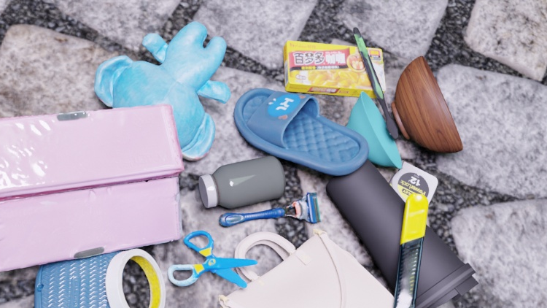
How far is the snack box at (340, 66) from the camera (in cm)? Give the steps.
Edges: (284, 65), (384, 73)
Physical size across the line of sight ~ 15.3 cm
Size in the image = sqrt((384 - 284)**2 + (73 - 65)**2) = 100 px
Focal length ~ 670 px
Distance = focal length * physical size / size in the image = 670 * 15.3 / 100 = 102.5 cm
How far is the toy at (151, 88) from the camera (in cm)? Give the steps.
Edges: (99, 65), (213, 142)
Physical size across the line of sight ~ 18.6 cm
Size in the image = sqrt((213 - 99)**2 + (142 - 65)**2) = 138 px
Distance = focal length * physical size / size in the image = 670 * 18.6 / 138 = 90.3 cm
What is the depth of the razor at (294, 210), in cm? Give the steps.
Edges: (219, 217), (320, 214)
Physical size across the line of sight ~ 13.7 cm
Size in the image = sqrt((320 - 219)**2 + (217 - 214)**2) = 101 px
Distance = focal length * physical size / size in the image = 670 * 13.7 / 101 = 90.9 cm
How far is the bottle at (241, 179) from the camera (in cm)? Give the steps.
Edges: (199, 194), (284, 175)
Physical size across the line of sight ~ 11.7 cm
Size in the image = sqrt((284 - 199)**2 + (194 - 175)**2) = 87 px
Distance = focal length * physical size / size in the image = 670 * 11.7 / 87 = 90.1 cm
